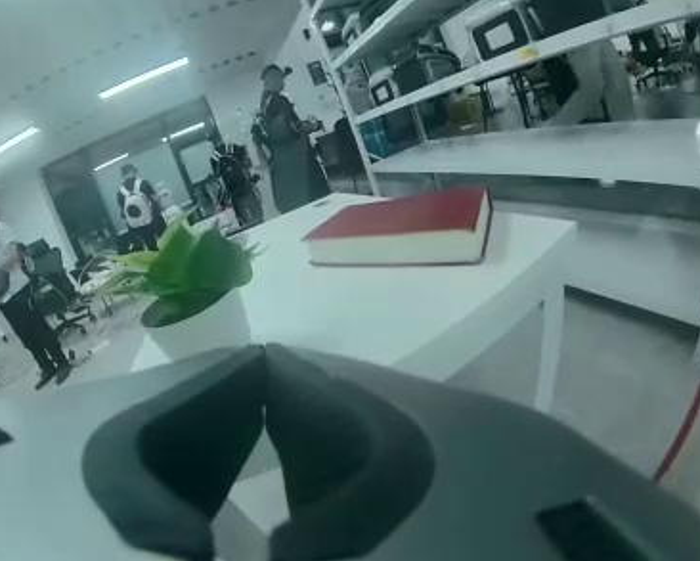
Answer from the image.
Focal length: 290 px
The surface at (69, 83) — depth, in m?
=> ~1.75 m
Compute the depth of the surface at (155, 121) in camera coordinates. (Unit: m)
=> ~3.67 m
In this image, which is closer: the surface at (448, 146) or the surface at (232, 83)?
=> the surface at (448, 146)
